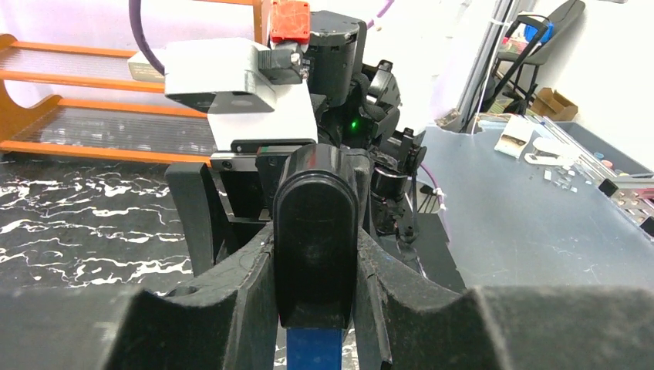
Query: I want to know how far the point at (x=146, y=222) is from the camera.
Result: The depth is 20.0 inches.
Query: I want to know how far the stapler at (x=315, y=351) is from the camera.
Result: The depth is 5.9 inches.
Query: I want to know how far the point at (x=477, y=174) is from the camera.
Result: The depth is 26.6 inches.
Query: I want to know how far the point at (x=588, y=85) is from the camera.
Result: The depth is 91.2 inches.
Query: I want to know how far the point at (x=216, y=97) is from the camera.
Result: The depth is 6.0 inches.
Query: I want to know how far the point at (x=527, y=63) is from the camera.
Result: The depth is 101.1 inches.
